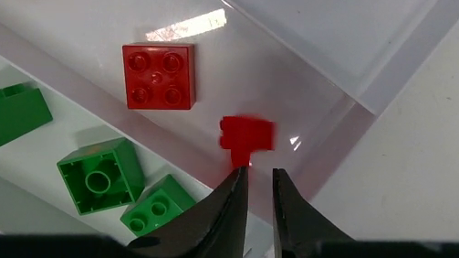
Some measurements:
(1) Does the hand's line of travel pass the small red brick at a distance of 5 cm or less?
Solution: yes
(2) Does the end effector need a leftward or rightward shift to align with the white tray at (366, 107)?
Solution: right
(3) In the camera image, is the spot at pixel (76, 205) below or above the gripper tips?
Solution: below
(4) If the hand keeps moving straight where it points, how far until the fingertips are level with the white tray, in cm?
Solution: 4.6 cm
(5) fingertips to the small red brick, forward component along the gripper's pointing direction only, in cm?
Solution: 4.3 cm
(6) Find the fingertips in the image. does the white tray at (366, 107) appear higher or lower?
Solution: higher
